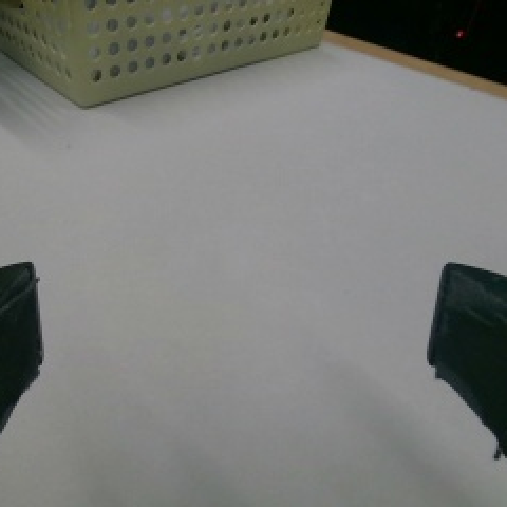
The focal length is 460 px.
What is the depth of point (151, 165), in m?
0.276
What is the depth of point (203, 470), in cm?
14.2
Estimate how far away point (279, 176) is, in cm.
27.1
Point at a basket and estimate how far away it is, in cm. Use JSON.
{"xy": [172, 43], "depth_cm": 34.2}
